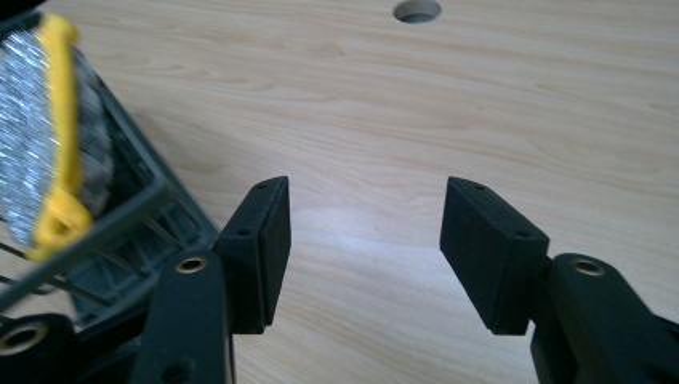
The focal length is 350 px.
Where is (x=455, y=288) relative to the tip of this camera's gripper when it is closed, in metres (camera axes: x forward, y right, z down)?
(0.086, 0.058, 0.049)

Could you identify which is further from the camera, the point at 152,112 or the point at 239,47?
the point at 239,47

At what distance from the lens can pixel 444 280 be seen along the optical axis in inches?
7.93

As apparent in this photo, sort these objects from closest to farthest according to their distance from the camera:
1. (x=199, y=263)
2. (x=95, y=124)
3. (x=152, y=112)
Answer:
(x=199, y=263) → (x=95, y=124) → (x=152, y=112)

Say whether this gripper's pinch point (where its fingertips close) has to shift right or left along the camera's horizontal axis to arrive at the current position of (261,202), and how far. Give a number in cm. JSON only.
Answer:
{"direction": "left", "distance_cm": 2.9}

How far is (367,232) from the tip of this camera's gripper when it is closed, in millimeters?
116

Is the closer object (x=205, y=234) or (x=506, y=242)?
(x=506, y=242)

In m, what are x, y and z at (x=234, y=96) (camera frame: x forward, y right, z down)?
(0.325, -0.098, -0.089)

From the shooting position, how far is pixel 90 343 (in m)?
0.064

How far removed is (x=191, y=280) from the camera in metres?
0.065

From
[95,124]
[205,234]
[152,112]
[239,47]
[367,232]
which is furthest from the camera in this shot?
[239,47]

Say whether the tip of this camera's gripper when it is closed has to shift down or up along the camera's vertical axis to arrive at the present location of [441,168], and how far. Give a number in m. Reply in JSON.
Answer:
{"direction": "up", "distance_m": 0.023}

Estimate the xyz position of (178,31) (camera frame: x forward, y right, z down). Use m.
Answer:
(0.412, -0.191, -0.191)

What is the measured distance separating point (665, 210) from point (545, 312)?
205 mm

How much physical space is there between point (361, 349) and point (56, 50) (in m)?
0.207

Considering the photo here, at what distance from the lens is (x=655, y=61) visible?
0.275 m

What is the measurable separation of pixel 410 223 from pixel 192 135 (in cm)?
20.3

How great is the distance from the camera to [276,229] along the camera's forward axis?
0.087m

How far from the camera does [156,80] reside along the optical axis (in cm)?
35.9

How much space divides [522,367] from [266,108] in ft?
0.863

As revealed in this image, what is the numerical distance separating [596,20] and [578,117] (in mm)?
132

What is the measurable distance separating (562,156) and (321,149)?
6.74 inches

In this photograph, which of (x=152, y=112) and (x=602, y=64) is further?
(x=152, y=112)

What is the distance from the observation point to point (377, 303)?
20.0cm

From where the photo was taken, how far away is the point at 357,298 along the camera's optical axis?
0.203m

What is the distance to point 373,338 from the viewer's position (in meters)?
0.190

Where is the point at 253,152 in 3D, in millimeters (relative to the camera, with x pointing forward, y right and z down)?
(280, -68, -31)
